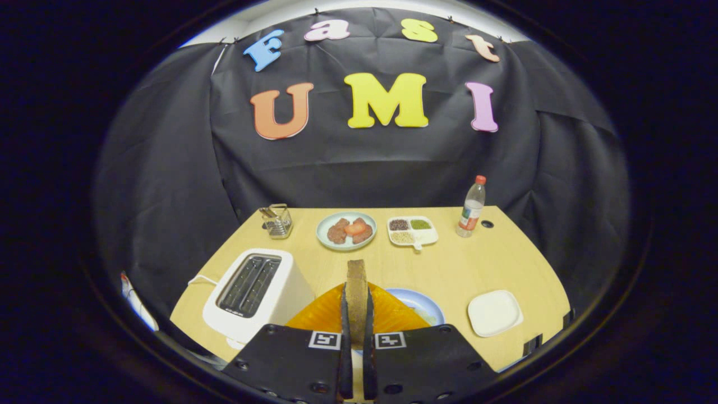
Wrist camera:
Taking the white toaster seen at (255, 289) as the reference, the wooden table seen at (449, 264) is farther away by 24.3 centimeters.
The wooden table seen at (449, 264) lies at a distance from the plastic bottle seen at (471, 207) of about 21.0 centimeters.
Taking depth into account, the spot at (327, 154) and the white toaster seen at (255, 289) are 70.5 centimeters apart.
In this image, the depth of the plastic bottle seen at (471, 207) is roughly 49.2 centimeters.
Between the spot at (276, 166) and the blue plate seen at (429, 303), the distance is 86.3 centimeters.
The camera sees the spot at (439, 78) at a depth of 57.3 centimeters.
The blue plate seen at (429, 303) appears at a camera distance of 29.8 centimeters.
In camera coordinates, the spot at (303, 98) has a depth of 64.8 centimeters.
